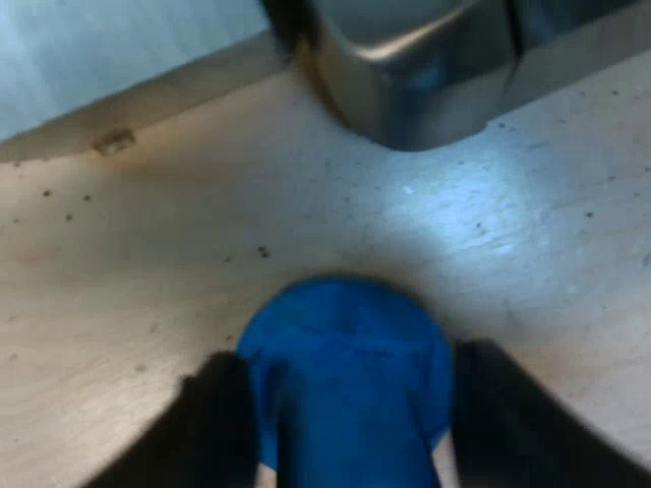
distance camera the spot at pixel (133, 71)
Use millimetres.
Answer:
83 mm
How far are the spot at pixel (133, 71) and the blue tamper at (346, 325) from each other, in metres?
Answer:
0.064 m
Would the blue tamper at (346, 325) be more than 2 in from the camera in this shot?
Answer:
Yes
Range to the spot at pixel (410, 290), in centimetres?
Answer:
14.5 cm
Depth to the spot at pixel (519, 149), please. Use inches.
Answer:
5.5 in
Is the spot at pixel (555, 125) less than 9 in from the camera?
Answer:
Yes
